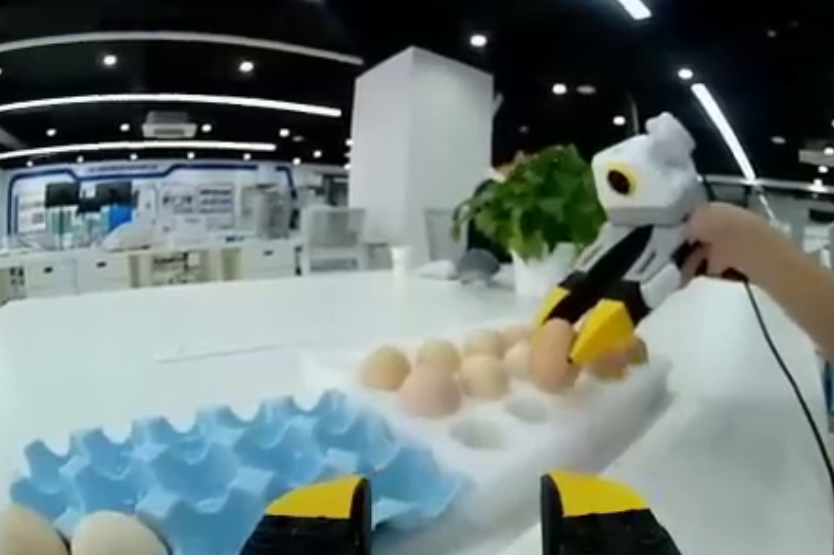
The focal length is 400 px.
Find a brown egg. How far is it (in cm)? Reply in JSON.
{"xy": [429, 394], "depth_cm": 25.9}
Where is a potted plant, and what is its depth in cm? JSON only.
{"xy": [543, 213], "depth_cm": 76.8}
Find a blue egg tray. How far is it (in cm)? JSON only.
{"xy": [198, 483], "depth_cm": 16.0}
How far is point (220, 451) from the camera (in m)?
0.179
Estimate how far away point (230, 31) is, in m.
2.823
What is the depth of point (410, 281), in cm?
105.1
